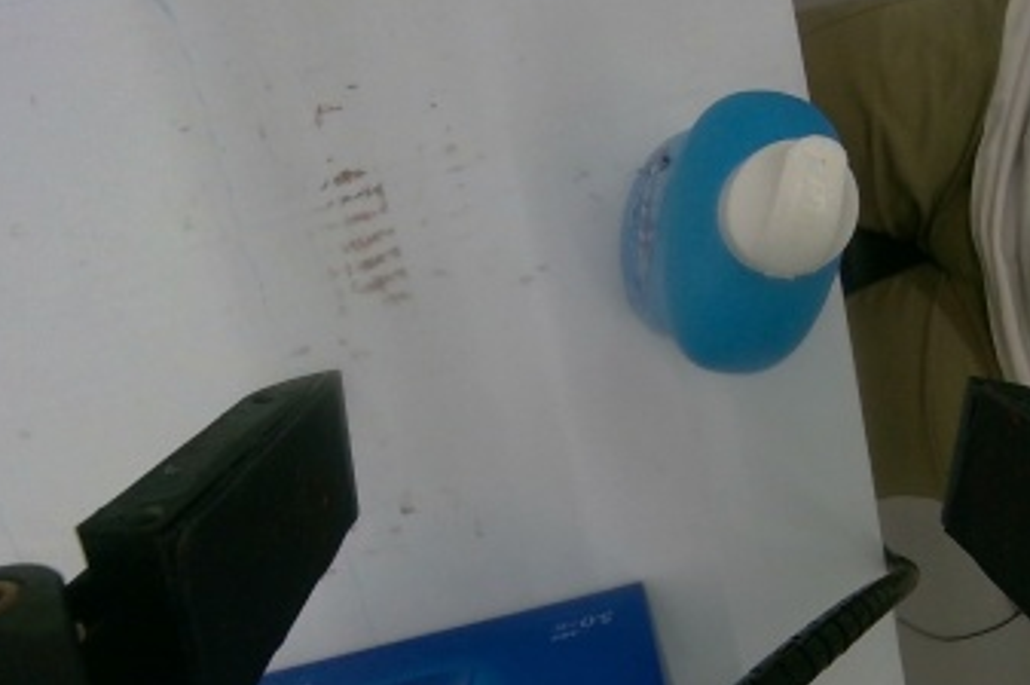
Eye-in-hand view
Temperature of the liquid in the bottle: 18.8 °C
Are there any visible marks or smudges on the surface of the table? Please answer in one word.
Yes

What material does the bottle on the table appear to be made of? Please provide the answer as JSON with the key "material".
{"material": "plastic"}

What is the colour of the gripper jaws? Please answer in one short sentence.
The gripper jaws are black.

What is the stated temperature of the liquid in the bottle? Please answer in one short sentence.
The stated temperature of the liquid is 18.8 °C.

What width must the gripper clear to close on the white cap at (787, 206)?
The white cap at (787, 206) is approximately 1.2in in width.

